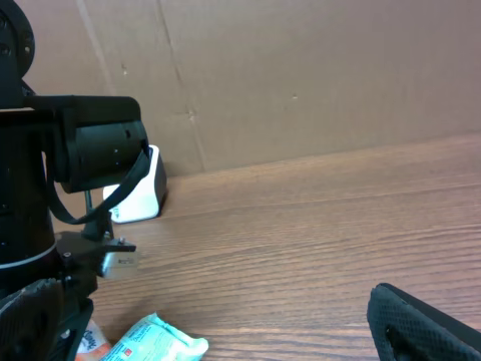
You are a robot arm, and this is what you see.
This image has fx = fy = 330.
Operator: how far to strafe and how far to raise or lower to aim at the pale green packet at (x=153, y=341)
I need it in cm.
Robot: 5.3 centimetres to the left, then 17.3 centimetres down
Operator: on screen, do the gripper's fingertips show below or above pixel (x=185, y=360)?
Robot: above
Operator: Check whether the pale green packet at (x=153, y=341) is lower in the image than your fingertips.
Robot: yes
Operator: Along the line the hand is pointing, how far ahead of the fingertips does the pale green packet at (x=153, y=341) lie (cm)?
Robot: 12.5 centimetres
